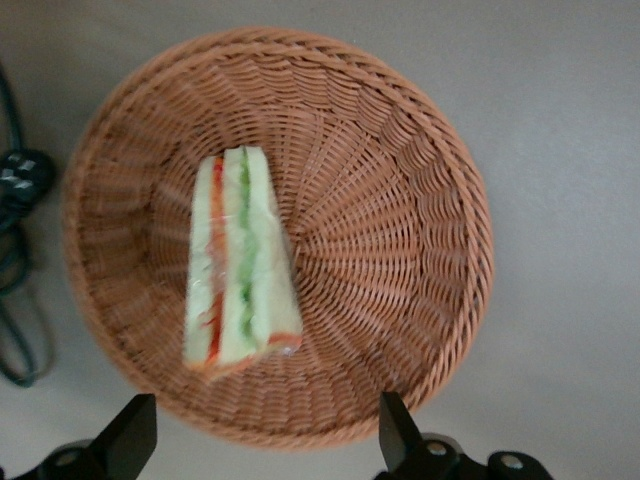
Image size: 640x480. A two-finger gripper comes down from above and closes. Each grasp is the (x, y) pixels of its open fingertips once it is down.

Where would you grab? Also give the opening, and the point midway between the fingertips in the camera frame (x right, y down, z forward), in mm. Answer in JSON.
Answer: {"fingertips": [[182, 264], [293, 239]], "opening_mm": 72, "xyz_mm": [-52, 4, 236]}

